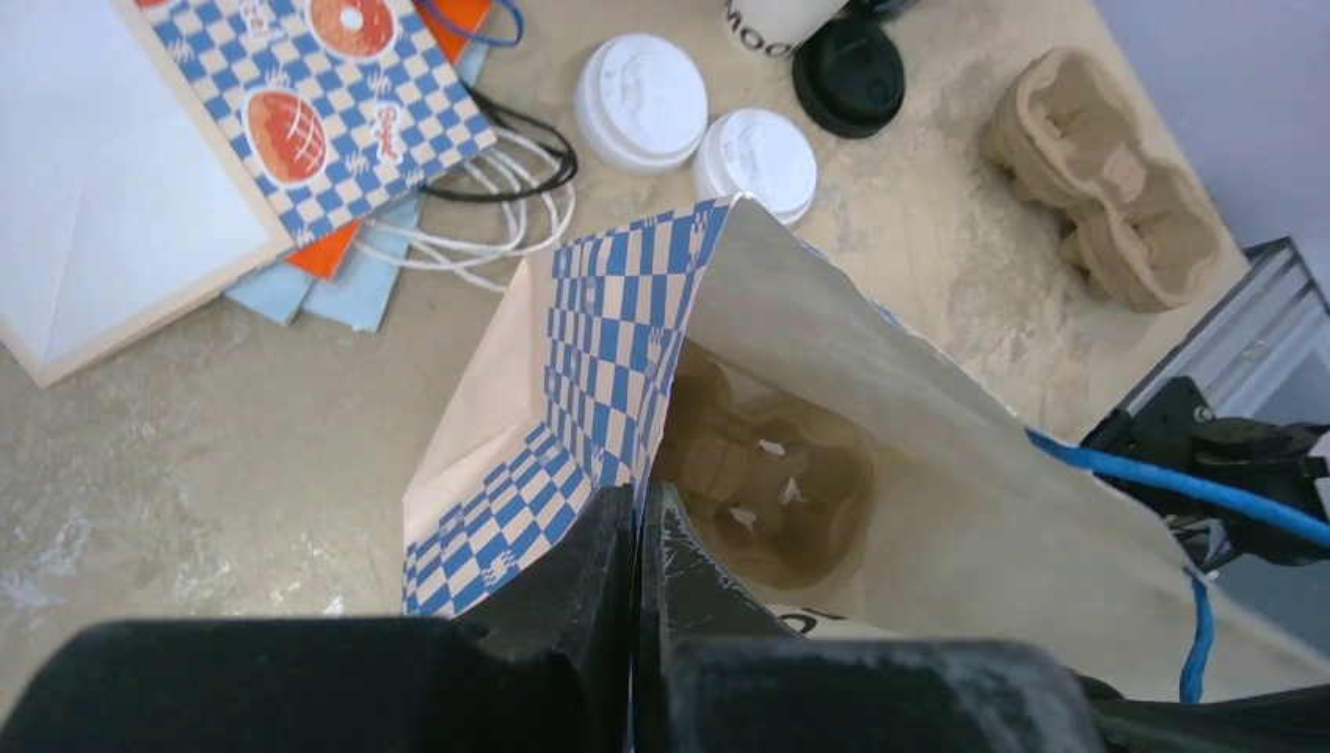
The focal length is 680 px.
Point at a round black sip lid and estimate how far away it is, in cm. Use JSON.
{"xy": [847, 61], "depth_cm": 48.8}
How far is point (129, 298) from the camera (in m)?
0.358
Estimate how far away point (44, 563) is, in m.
0.348
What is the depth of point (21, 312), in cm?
34.8
